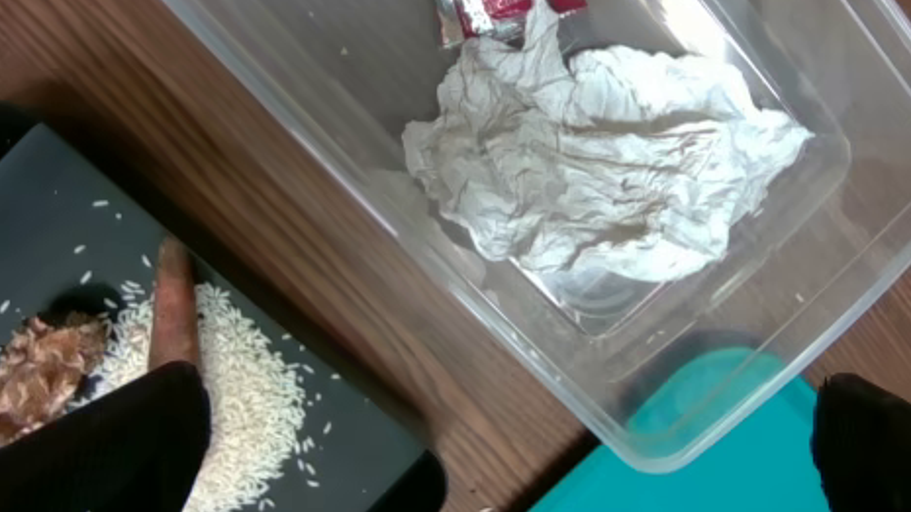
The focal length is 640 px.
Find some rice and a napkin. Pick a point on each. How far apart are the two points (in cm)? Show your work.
Rice: at (247, 387), depth ~ 31.7 cm
Napkin: at (598, 181), depth ~ 29.2 cm
Difference in the image plane ~ 20.1 cm
Depth difference = 31.7 - 29.2 = 2.5 cm
Distance = sqrt(difference in the image plane**2 + depth difference**2) = sqrt(20.1**2 + 2.5**2) = 20.3 cm
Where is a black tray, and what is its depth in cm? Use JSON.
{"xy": [2, 210], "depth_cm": 29.2}
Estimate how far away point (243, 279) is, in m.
0.314
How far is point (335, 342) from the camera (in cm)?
32.4
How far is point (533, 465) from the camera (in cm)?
34.7
